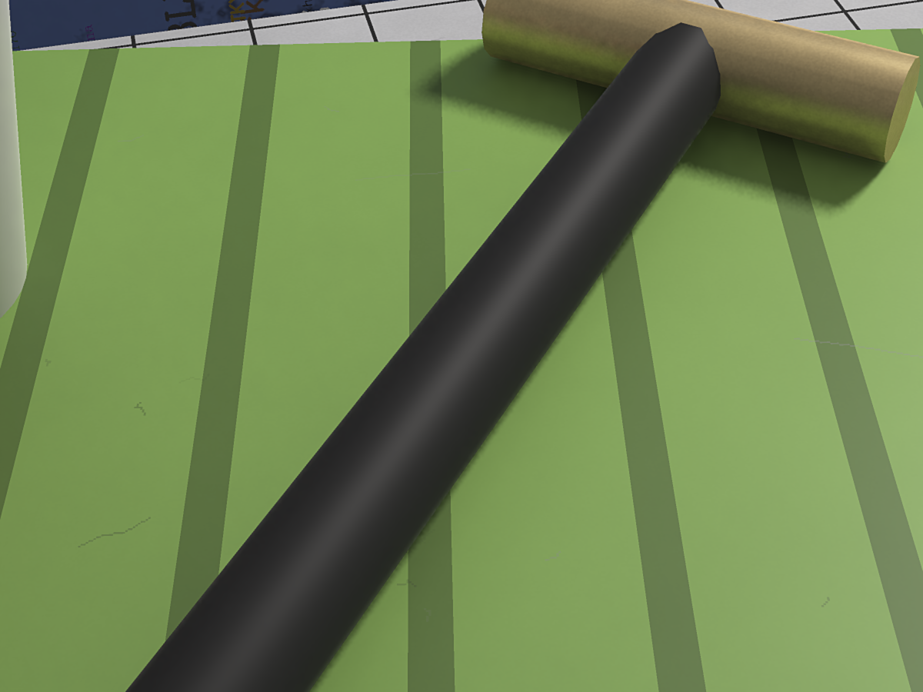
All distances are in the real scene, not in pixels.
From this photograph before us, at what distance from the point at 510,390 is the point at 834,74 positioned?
0.13m

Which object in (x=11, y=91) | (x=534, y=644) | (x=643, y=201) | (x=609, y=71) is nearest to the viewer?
(x=534, y=644)

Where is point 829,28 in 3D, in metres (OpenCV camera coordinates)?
(0.104, -0.090, 0.443)

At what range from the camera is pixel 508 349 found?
31.6 centimetres

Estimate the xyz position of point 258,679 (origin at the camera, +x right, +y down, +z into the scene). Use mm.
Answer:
(-33, 55, 257)

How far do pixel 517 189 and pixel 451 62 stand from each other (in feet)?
0.20

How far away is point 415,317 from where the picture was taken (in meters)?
0.35

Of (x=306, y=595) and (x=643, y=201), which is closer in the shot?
(x=306, y=595)

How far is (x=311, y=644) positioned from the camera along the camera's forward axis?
0.27 metres

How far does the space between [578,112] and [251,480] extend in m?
0.15

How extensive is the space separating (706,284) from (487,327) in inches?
2.74

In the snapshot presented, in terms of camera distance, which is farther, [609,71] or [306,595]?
[609,71]

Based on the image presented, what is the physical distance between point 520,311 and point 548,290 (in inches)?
0.42

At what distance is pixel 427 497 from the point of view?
0.29 m

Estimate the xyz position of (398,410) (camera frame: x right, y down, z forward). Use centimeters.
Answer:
(-1.2, 1.2, 29.7)

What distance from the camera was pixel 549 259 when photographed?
332 mm

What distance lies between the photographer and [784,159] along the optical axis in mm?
396

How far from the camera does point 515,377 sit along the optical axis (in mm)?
318

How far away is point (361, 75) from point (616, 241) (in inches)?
4.32

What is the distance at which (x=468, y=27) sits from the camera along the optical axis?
0.45 meters

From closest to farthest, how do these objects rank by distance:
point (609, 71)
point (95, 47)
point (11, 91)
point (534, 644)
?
point (534, 644) → point (11, 91) → point (609, 71) → point (95, 47)

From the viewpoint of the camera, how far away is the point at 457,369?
0.31 metres

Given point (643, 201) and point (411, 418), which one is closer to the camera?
point (411, 418)
